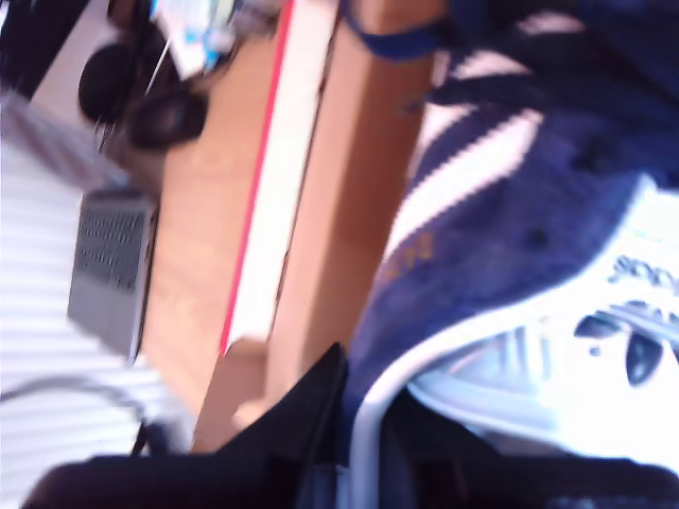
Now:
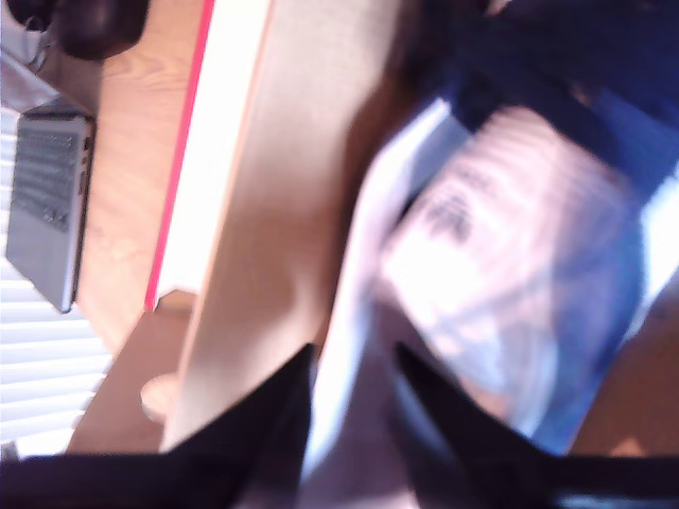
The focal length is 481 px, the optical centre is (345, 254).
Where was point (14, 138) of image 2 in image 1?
[77, 215]
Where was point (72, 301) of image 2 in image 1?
[138, 352]
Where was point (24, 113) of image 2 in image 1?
[88, 195]
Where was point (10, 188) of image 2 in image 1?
[73, 258]
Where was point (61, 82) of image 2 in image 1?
[124, 168]
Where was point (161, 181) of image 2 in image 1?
[222, 248]
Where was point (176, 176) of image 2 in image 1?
[244, 245]
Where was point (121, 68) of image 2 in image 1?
[183, 159]
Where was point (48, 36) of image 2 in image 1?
[111, 130]
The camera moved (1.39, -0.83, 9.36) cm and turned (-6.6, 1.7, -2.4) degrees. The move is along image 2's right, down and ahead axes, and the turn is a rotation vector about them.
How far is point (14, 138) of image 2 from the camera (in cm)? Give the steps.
In image 1: (77, 215)
Lens distortion: small
Without the rotation = (77, 215) rotated by (6.6, -1.7, 2.4) degrees = (56, 145)
Parallax in x = 56 - 14 = 42 px
Pixels from centre = 56 - 345 = -289 px
Depth = (focal length × move right - pixels from centre × move ahead) / parallax = (481 × 1.39 - (-289) × 9.36) / 42 = (668.59 - (-2705.04)) / 42 = 3373.63 / 42 = 80.3 cm
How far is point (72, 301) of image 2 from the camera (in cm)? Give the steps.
In image 1: (138, 352)
Lens distortion: small
Without the rotation = (138, 352) rotated by (6.6, -1.7, 2.4) degrees = (121, 287)
Parallax in x = 121 - 72 = 49 px
Pixels from centre = 121 - 345 = -224 px
Depth = (focal length × move right - pixels from centre × move ahead) / parallax = (481 × 1.39 - (-224) × 9.36) / 49 = (668.59 - (-2096.64)) / 49 = 2765.23 / 49 = 56.4 cm
